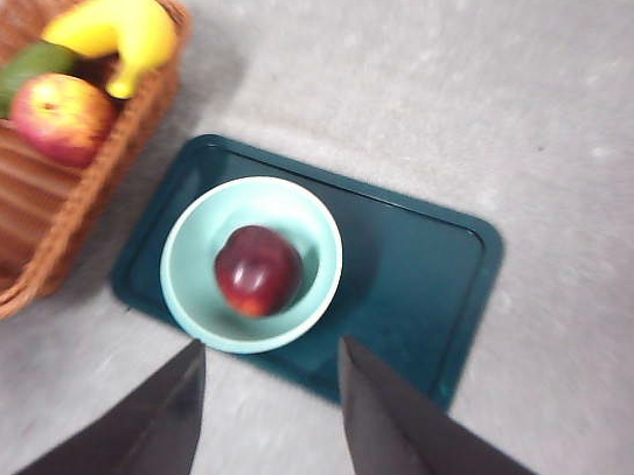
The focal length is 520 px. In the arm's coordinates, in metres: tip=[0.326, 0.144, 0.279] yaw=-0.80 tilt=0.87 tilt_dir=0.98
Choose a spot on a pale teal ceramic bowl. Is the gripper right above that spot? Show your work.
Pale teal ceramic bowl: pixel (193, 290)
Where the gripper would land: (361, 451)
Error right in the picture ≈ -0.104 m
Error up in the picture ≈ 0.100 m
Picture right, in the arm's axes = (cos(yaw), sin(yaw)) = (cos(-0.80), sin(-0.80)) = (0.697, -0.717)
Picture up, in the arm's axes = (-sin(yaw), cos(yaw)) = (0.717, 0.697)
Move = error right × picture right + error up × picture up = -0.104 × (0.697, -0.717) + 0.100 × (0.717, 0.697) = (-0.001, 0.144) m
Target = tip + move = (0.326, 0.144) + (-0.001, 0.144) = (0.325, 0.288) m
Length of the move = √((-0.001)² + 0.144²) = 0.144 m
Lined up (within 0.02 m)? 0.144 ≥ 0.02, so no
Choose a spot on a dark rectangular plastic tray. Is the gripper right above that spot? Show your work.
Dark rectangular plastic tray: pixel (430, 290)
Where the gripper would land: (361, 451)
Error right in the picture ≈ 0.057 m
Error up in the picture ≈ 0.103 m
Picture right, in the arm's axes = (cos(yaw), sin(yaw)) = (cos(-0.80), sin(-0.80)) = (0.697, -0.717)
Picture up, in the arm's axes = (-sin(yaw), cos(yaw)) = (0.717, 0.697)
Move = error right × picture right + error up × picture up = 0.057 × (0.697, -0.717) + 0.103 × (0.717, 0.697) = (0.114, 0.031) m
Target = tip + move = (0.326, 0.144) + (0.114, 0.031) = (0.440, 0.175) m
Length of the move = √(0.114² + 0.031²) = 0.118 m
Lined up (within 0.02 m)? 0.118 ≥ 0.02, so no
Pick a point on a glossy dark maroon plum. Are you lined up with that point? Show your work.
Glossy dark maroon plum: pixel (258, 270)
Where the gripper would land: (361, 451)
Error right in the picture ≈ -0.052 m
Error up in the picture ≈ 0.102 m
Picture right, in the arm's axes = (cos(yaw), sin(yaw)) = (cos(-0.80), sin(-0.80)) = (0.697, -0.717)
Picture up, in the arm's axes = (-sin(yaw), cos(yaw)) = (0.717, 0.697)
Move = error right × picture right + error up × picture up = -0.052 × (0.697, -0.717) + 0.102 × (0.717, 0.697) = (0.037, 0.108) m
Target = tip + move = (0.326, 0.144) + (0.037, 0.108) = (0.363, 0.252) m
Length of the move = √(0.037² + 0.108²) = 0.114 m
Lined up (within 0.02 m)? 0.114 ≥ 0.02, so no
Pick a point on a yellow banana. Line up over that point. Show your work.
Yellow banana: pixel (115, 29)
Where the gripper would land: (361, 451)
Error right in the picture ≈ -0.165 m
Error up in the picture ≈ 0.305 m
Picture right, in the arm's axes = (cos(yaw), sin(yaw)) = (cos(-0.80), sin(-0.80)) = (0.697, -0.717)
Picture up, in the arm's axes = (-sin(yaw), cos(yaw)) = (0.717, 0.697)
Move = error right × picture right + error up × picture up = -0.165 × (0.697, -0.717) + 0.305 × (0.717, 0.697) = (0.104, 0.331) m
Target = tip + move = (0.326, 0.144) + (0.104, 0.331) = (0.430, 0.475) m
Length of the move = √(0.104² + 0.331²) = 0.347 m
Lined up already (within 0.02 m)? 0.347 ≥ 0.02, so no
